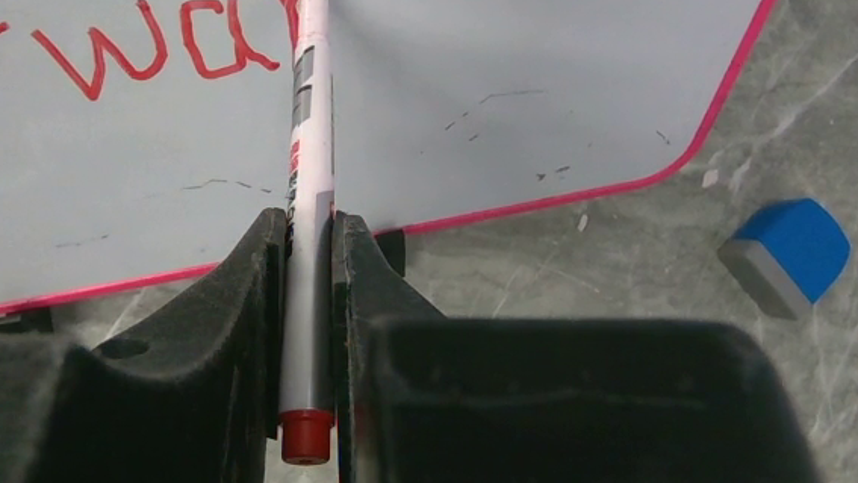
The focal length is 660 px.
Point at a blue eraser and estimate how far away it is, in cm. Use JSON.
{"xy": [786, 252], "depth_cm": 31.6}
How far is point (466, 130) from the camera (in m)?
0.25
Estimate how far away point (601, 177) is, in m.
0.29
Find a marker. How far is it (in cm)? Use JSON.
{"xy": [304, 406], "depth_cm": 10.5}
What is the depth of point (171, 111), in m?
0.21
